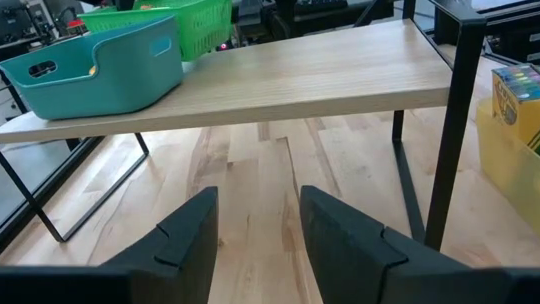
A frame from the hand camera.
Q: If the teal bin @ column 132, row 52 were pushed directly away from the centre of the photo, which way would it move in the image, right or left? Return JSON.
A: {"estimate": "left"}
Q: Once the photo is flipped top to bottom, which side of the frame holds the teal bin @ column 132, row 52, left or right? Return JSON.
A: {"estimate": "left"}
